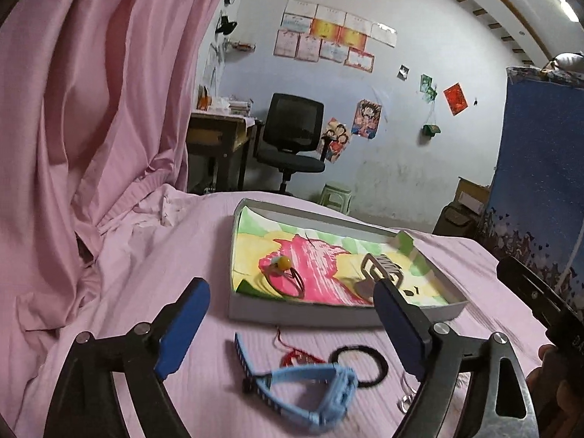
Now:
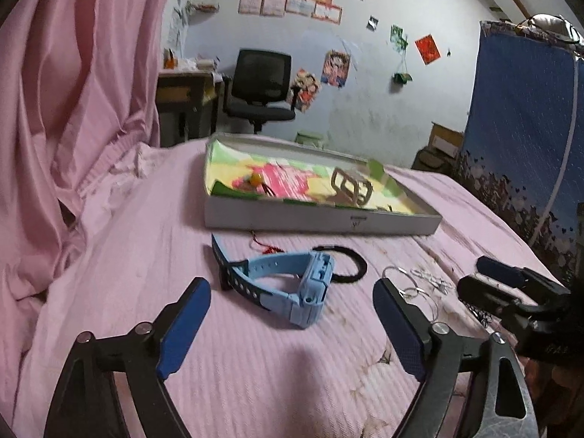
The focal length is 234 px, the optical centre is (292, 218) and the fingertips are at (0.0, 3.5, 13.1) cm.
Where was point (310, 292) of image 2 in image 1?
[331, 414]
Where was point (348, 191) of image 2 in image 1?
[376, 276]
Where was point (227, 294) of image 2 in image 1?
[248, 399]
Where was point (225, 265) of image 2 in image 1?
[248, 375]
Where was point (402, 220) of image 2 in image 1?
[428, 313]
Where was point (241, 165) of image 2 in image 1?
[270, 238]
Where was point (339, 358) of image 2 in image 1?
out of view
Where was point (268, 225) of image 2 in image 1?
[293, 322]
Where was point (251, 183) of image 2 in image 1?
[279, 267]
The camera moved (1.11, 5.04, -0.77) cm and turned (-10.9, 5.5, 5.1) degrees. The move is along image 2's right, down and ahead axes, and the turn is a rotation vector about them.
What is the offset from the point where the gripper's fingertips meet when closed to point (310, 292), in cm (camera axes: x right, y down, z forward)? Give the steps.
Same point in image 1: (331, 414)
Lens distortion: too large to triangulate
Estimated depth ≈ 13.0 cm
Right of the camera ≈ 1.1 cm
Down from the camera ≈ 4.3 cm
From the fingertips = (right, down, depth) - fingertips = (1.1, 4.3, 13.0) - (0.0, 3.5, 13.1) = (1.1, 0.8, -0.1) cm
If I closed now, would that point be between the fingertips? yes
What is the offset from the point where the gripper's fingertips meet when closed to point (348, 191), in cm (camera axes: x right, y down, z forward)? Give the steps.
Same point in image 1: (376, 276)
Lens distortion: too large to triangulate
Estimated depth ≈ 30.2 cm
Right of the camera ≈ 7.4 cm
Down from the camera ≈ -3.5 cm
From the fingertips = (right, down, depth) - fingertips = (7.4, -3.5, 30.2) - (0.0, 3.5, 13.1) = (7.4, -7.0, 17.1) cm
If I closed now, would that point be between the fingertips? no
